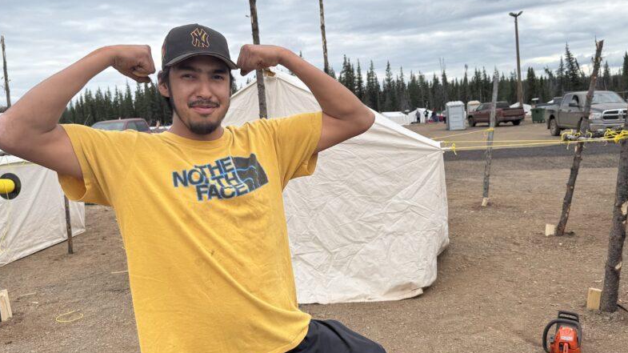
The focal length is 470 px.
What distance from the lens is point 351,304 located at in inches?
215

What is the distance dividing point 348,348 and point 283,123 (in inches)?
34.6

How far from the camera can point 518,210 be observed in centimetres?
900

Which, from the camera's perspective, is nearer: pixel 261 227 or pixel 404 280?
pixel 261 227

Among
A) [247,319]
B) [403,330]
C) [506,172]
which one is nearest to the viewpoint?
[247,319]

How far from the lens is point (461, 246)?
7.07 metres

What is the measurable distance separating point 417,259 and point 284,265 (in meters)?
3.99

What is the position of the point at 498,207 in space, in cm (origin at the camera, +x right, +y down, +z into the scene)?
(363, 61, 932)

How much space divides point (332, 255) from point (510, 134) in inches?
860

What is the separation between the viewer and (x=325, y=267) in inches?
225

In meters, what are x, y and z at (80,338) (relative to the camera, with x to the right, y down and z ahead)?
(-2.46, 1.71, 5.00)

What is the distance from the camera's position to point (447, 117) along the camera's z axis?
109 ft

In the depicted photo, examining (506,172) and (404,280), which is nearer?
(404,280)

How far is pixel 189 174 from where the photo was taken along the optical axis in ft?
5.17

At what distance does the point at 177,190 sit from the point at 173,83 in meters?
0.38

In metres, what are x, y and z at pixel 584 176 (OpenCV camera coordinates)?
(7.00, 0.00, 12.24)

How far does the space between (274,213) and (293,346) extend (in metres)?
0.46

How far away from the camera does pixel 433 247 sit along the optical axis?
5515 millimetres

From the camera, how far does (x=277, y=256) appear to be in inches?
65.2

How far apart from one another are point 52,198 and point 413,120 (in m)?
46.3

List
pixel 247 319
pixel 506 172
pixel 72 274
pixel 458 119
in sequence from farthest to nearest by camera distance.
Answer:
pixel 458 119 → pixel 506 172 → pixel 72 274 → pixel 247 319

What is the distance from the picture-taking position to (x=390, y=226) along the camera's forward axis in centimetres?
549

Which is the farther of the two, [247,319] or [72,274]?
[72,274]
